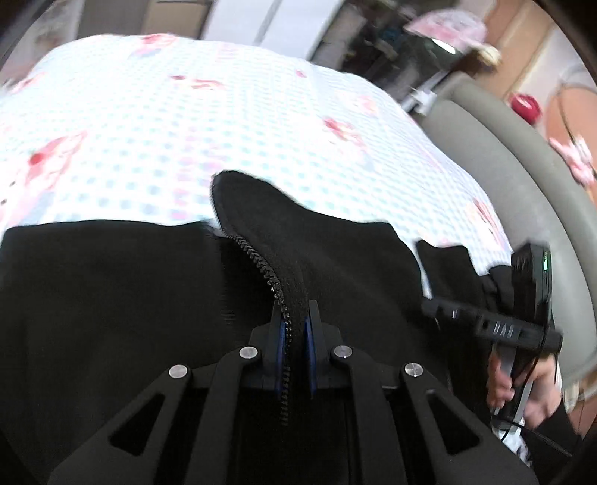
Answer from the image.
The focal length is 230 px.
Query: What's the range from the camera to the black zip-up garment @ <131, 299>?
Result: 102 millimetres
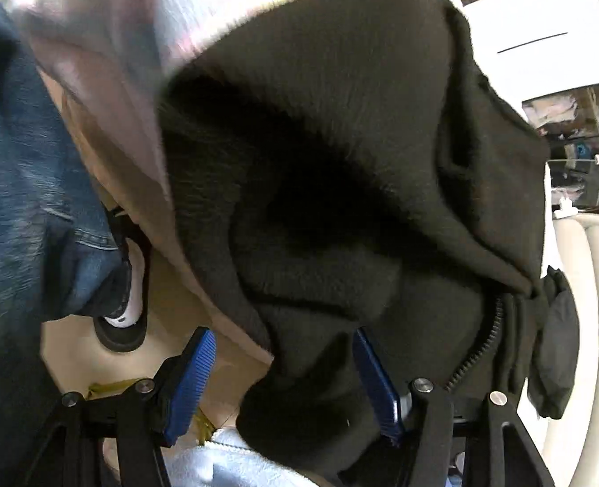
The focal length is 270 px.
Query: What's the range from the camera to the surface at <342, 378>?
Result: 111 millimetres
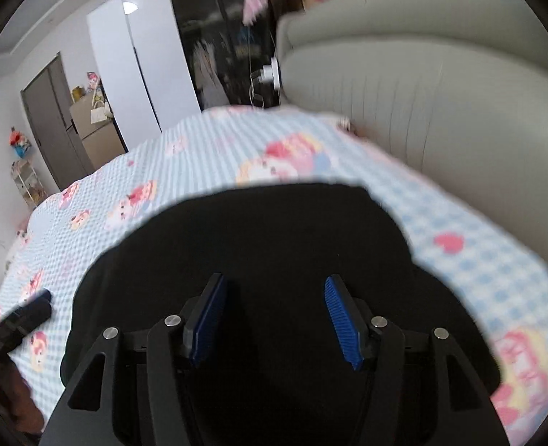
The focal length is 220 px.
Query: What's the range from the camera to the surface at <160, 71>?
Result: 1377 millimetres
